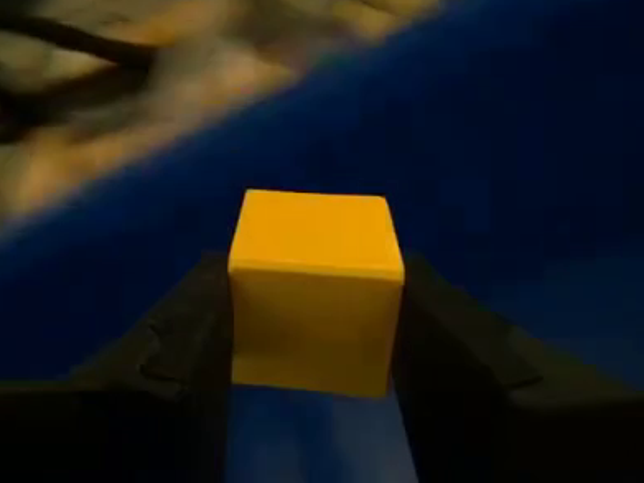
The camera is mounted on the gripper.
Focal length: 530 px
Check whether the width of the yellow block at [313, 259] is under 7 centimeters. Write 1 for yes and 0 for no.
1
